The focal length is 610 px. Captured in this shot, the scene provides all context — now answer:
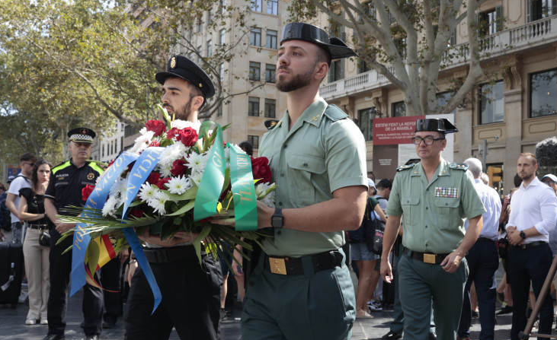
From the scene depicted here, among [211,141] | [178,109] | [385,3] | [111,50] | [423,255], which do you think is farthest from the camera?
[111,50]

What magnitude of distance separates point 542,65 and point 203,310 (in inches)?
943

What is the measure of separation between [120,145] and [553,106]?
60.5m

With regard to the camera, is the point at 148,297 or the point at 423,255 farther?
the point at 423,255

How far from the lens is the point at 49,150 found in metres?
60.8

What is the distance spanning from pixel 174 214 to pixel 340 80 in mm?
32625

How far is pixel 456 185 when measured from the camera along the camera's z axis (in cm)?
534

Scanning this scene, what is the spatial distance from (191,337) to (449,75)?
26.6 metres

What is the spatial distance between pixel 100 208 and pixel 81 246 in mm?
201

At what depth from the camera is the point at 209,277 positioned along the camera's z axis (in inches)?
136

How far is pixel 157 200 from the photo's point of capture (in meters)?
2.60

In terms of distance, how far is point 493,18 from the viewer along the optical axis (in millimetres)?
26775

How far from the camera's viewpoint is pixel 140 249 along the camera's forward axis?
112 inches

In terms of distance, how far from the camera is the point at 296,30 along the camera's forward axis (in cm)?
287

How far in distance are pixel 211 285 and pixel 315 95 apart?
1254mm

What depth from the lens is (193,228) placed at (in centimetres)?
266

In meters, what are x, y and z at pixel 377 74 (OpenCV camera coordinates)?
(5.13, -4.98, 31.50)

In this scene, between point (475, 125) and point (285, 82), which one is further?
point (475, 125)

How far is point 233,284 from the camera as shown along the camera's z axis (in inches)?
348

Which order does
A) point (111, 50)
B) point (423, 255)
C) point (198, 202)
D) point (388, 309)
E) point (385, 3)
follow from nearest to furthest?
point (198, 202), point (423, 255), point (388, 309), point (385, 3), point (111, 50)

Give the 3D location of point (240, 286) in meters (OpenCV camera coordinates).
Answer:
(-0.51, 1.55, 8.08)

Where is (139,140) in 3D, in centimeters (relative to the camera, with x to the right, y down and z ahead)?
(-71, -15, 311)

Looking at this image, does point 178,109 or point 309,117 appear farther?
point 178,109
